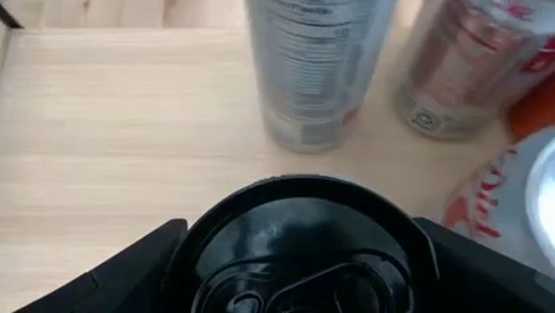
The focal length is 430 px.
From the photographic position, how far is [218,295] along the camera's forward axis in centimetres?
8.3

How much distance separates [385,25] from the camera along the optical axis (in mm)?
155

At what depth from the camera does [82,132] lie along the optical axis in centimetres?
27.0

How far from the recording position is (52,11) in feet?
1.541

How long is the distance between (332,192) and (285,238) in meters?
0.014

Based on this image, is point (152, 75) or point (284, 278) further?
point (152, 75)

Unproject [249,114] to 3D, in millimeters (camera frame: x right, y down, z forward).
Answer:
(-18, -27, 270)

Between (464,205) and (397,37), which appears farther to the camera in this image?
(397,37)

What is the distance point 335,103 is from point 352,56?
38 millimetres

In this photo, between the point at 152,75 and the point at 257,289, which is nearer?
the point at 257,289

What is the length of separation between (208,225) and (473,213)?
0.096 meters

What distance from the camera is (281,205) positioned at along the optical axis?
0.289 feet

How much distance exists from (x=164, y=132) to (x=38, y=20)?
31.0 cm

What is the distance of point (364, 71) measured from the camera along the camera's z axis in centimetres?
17.8

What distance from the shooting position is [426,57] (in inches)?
8.17

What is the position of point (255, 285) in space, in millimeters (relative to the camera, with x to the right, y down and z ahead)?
(-4, 25, 83)

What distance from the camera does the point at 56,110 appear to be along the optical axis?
275mm

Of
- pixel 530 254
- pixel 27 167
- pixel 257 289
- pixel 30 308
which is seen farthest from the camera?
pixel 27 167

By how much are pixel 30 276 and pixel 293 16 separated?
0.214 metres

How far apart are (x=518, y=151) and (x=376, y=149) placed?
0.418ft

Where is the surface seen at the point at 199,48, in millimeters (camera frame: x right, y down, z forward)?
(-52, -73, 286)

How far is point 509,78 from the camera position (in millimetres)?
190

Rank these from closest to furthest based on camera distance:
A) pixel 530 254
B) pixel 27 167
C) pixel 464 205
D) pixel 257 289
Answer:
pixel 257 289
pixel 530 254
pixel 464 205
pixel 27 167
